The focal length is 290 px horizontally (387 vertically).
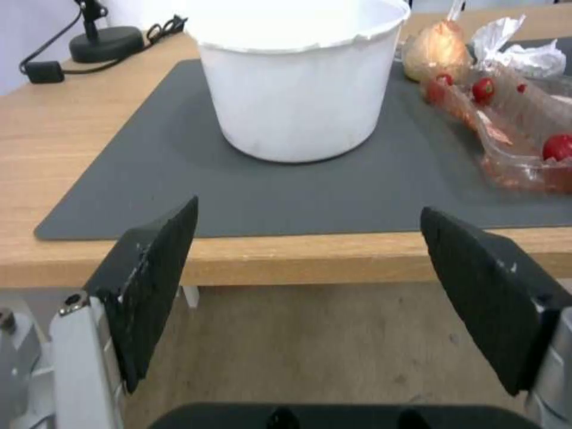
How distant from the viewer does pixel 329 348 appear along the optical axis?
39.72 inches

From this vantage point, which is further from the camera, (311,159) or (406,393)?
(406,393)

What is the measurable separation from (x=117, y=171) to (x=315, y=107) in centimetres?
20.8

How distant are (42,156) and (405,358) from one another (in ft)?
3.345

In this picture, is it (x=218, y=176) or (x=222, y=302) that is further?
(x=222, y=302)

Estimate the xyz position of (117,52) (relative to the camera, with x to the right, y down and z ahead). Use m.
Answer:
(-0.337, -0.246, 0.574)

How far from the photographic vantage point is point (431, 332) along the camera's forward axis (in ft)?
3.360

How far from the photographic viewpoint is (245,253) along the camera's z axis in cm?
22.4

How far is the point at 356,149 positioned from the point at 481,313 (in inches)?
8.74

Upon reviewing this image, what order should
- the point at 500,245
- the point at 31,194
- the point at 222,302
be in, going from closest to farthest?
the point at 500,245 < the point at 31,194 < the point at 222,302

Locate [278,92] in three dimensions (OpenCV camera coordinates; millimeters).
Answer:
(-6, -78, 242)

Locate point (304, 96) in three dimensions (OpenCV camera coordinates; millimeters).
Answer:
(16, -75, 244)

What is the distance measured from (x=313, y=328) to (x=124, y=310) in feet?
3.425

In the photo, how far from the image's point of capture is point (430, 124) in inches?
12.88

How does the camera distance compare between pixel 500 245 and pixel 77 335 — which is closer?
pixel 77 335

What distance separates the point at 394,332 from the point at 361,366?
0.554 feet

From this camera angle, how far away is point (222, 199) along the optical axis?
0.259 meters

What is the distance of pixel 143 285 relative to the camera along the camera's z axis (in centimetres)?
8.6

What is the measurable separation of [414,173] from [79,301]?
26.4 cm

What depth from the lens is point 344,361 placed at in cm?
97.3

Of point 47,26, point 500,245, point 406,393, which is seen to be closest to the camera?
point 500,245

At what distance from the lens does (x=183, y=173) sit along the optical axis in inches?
11.41

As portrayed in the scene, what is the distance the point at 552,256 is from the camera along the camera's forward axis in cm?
20.1
